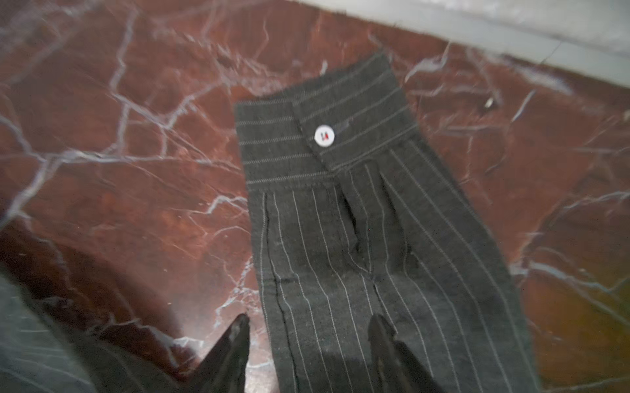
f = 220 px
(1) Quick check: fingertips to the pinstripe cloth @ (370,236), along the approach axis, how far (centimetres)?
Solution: 4.8 cm.
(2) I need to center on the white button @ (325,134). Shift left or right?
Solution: Right.
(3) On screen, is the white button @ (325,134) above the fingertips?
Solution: Yes.
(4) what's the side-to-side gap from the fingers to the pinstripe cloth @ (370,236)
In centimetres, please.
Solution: Right 4.0 cm.
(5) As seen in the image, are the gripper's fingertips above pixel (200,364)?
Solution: Yes.
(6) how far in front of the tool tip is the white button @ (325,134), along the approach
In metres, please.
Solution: 0.078 m.
